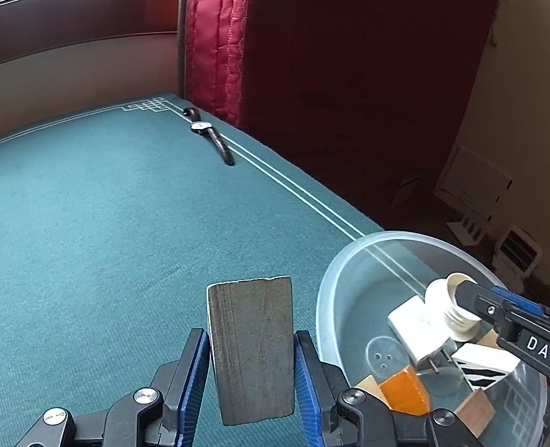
point x=233, y=182 camera distance - 0.327 metres
point x=13, y=444 range from camera - 0.088 metres
real distance point x=13, y=444 to point x=480, y=95 - 2.132 metres
measured depth of point x=75, y=61 - 0.410 metres
